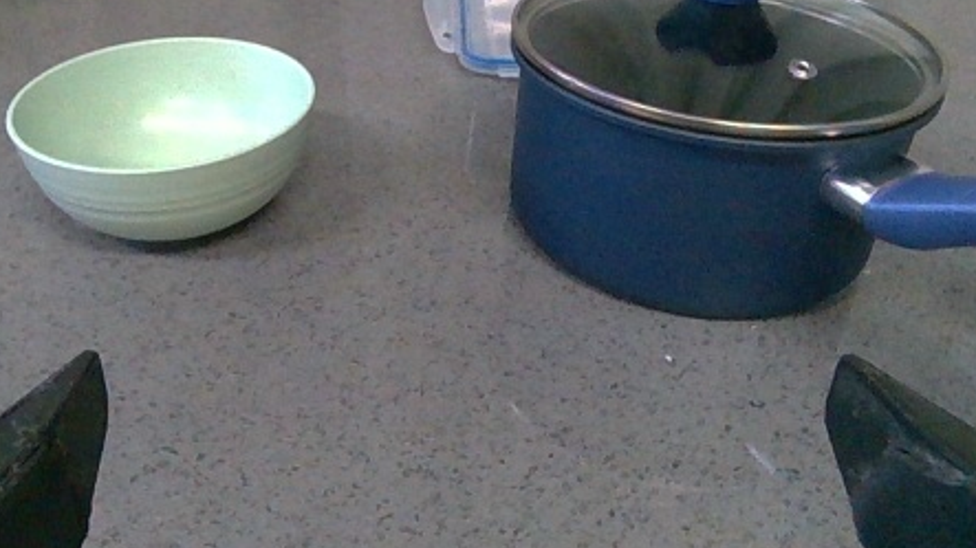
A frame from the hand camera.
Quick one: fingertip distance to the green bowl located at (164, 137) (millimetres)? about 364 millimetres
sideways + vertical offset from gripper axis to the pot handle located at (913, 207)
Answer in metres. right by 0.162 metres, down by 0.077 metres
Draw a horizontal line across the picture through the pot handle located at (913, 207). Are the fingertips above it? no
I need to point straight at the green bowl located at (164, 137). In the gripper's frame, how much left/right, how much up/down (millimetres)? left by 117 millimetres, down by 133 millimetres
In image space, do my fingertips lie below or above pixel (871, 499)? above
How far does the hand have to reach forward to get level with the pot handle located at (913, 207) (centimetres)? about 16.1 centimetres
